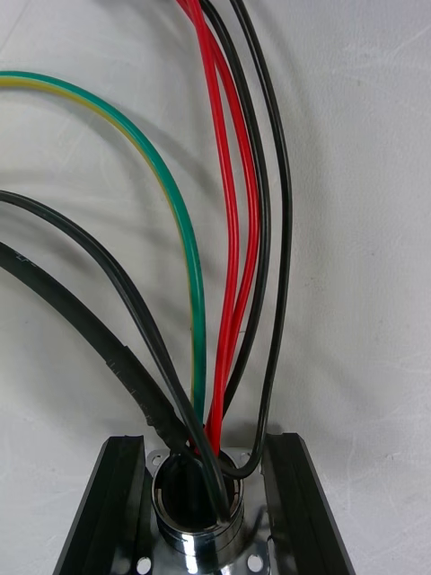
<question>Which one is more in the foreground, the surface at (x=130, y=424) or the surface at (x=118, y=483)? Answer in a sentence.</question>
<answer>Of the surface at (x=130, y=424) and the surface at (x=118, y=483), the shallower in depth is the surface at (x=118, y=483).</answer>
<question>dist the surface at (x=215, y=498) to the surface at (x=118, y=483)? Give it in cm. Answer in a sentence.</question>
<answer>The distance separating the surface at (x=215, y=498) and the surface at (x=118, y=483) is roughly 2.2 cm.</answer>
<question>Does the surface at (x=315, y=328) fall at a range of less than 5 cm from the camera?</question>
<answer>No</answer>
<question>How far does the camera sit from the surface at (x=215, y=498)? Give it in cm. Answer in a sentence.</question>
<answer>The distance from the camera to the surface at (x=215, y=498) comes out to 8.0 cm.</answer>
